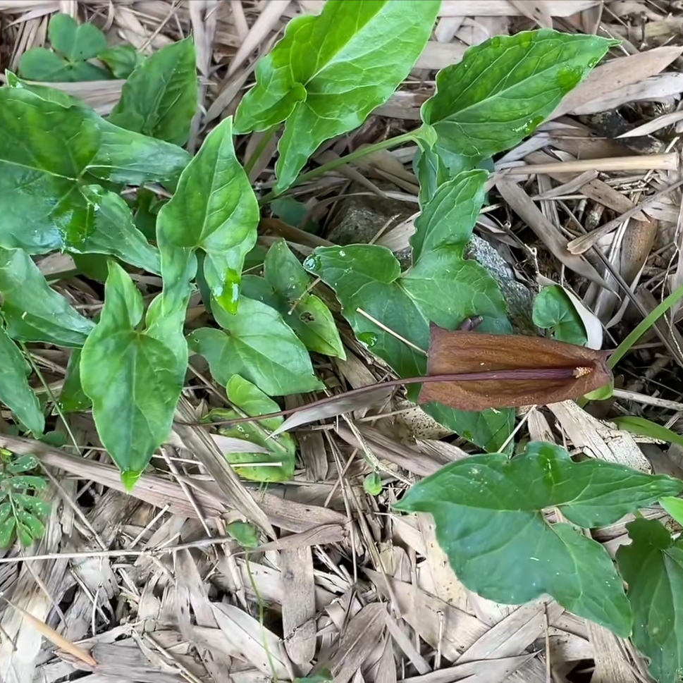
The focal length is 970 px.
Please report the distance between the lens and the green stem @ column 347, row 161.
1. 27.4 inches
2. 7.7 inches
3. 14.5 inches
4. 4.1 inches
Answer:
3
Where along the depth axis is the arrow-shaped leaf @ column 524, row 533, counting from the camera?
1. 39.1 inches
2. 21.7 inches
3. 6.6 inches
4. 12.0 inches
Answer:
4
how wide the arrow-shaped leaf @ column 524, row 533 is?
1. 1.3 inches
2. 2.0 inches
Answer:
2
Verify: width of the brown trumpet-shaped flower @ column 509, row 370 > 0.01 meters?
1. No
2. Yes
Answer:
2
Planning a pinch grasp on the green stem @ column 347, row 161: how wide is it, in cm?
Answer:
0.3 centimeters.
